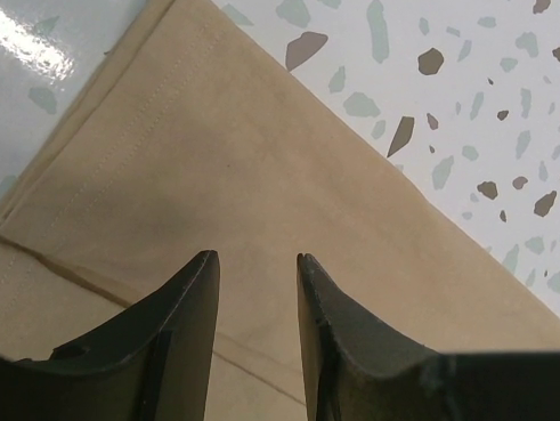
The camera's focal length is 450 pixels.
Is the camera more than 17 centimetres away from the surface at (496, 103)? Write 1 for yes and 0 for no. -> 1
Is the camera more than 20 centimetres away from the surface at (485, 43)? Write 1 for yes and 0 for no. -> 1
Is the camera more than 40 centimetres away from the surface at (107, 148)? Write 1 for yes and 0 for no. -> 0
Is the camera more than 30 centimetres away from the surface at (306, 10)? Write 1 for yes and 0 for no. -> 0
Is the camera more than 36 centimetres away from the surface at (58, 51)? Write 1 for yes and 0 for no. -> 0
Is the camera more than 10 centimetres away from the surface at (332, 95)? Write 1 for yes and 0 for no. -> 1
